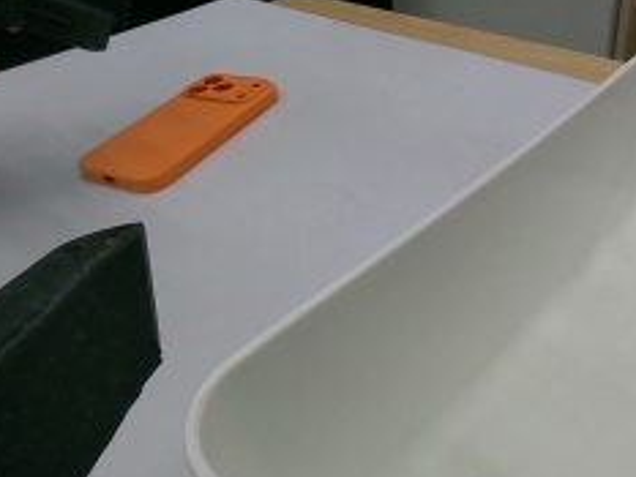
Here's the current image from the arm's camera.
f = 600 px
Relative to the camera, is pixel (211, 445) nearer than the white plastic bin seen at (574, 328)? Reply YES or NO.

YES.

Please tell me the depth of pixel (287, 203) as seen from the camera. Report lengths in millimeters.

358

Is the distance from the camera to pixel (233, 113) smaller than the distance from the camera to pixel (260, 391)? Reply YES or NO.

NO.

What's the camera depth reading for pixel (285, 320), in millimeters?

146

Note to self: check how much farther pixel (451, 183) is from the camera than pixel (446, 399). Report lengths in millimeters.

131

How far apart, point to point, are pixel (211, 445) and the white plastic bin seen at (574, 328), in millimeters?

170

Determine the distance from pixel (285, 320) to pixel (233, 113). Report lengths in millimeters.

319

